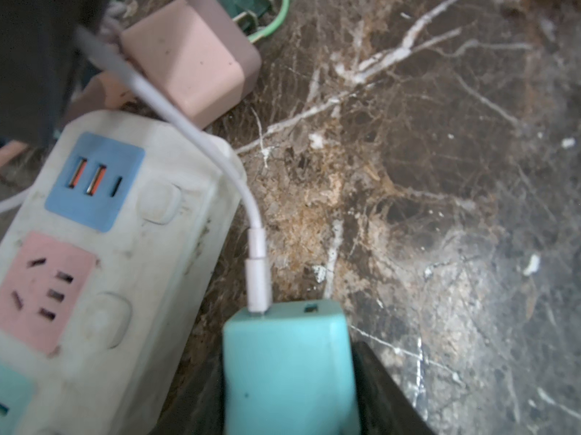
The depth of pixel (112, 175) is 4 in.
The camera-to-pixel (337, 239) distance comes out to 4 in.
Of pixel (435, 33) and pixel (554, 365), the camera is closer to pixel (554, 365).
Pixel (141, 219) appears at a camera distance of 4 in.
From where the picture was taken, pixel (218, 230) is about 4 in away.
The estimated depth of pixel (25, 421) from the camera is 3 in.
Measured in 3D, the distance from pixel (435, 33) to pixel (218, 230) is 6 in.
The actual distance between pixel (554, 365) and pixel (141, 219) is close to 6 in.
